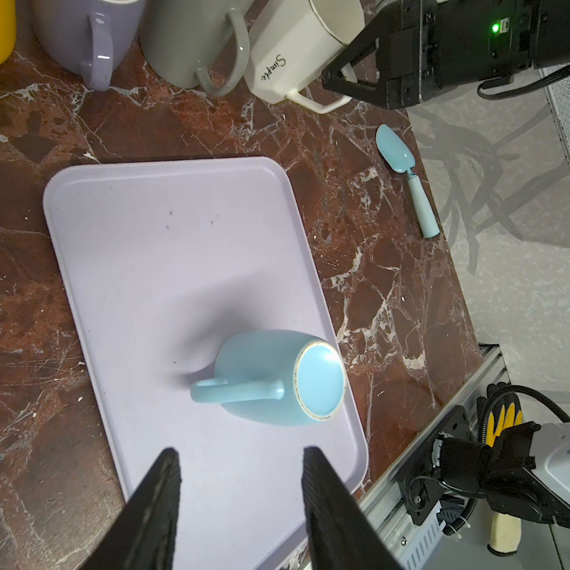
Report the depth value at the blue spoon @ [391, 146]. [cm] 55.7cm.
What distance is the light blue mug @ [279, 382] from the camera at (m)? It's roughly 0.242m from the lens.
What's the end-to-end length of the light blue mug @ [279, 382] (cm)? Around 12.0cm long.
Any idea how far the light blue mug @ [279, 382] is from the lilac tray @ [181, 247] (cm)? About 15.7cm.
